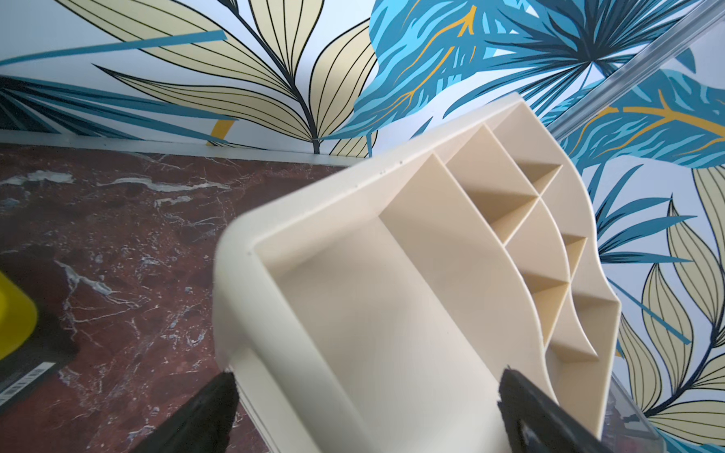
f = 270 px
Distance, the organizer near <400, 322> to pixel <594, 264>? Report lengths in centimetres. Digits only.
15.3

the depth at the organizer near <400, 322>? Report lengths in centimetres. Digits only.
13.1

Tell me the distance between the camera and pixel <689, 359>. Report lengths in centimetres. Digits only.
47.0

